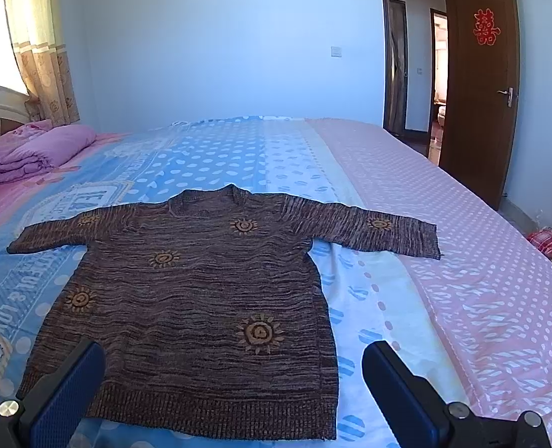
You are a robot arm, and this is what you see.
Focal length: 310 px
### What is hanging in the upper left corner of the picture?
It is a patterned, yellowish curtain.

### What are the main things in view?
Sweater, bed, folded bedding, curtain, door

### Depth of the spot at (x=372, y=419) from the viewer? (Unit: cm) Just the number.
26.0

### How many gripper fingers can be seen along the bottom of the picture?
There are two gripper fingers.

